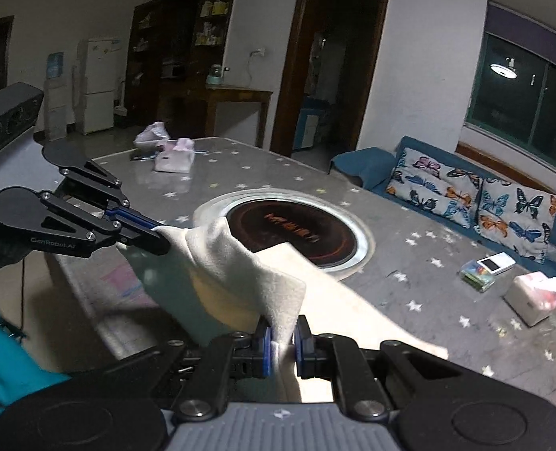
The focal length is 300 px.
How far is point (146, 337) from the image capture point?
0.272 m

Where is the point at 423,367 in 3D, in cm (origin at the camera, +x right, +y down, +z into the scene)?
(4.2, 4.0, 7.1)

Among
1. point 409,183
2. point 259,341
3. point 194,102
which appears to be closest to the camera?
point 259,341

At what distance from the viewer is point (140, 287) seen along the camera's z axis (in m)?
0.334

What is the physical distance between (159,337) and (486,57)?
3.198m

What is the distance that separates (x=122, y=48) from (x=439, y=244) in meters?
5.082

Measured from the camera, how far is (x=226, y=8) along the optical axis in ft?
8.780

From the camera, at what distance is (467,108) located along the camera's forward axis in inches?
69.60

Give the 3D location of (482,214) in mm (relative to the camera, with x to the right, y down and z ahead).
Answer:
(1381, -105, 1662)

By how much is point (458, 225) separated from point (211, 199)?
5.313 feet

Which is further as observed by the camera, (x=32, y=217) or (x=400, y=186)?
(x=400, y=186)

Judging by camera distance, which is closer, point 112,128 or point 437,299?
point 437,299

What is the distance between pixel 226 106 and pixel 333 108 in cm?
156.8

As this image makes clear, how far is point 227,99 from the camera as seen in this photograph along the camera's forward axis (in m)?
2.312

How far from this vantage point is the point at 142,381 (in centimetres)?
6.1

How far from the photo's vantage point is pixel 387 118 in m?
2.155

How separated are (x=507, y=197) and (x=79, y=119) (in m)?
5.121

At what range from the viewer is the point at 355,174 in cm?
156.7

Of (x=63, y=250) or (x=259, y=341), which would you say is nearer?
(x=259, y=341)

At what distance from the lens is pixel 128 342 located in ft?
0.859

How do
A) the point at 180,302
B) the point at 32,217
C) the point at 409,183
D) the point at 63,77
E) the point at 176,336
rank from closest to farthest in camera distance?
1. the point at 32,217
2. the point at 180,302
3. the point at 176,336
4. the point at 409,183
5. the point at 63,77

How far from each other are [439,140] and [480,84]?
98.4 centimetres

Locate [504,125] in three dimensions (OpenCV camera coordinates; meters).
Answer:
(2.122, -0.999, 2.082)
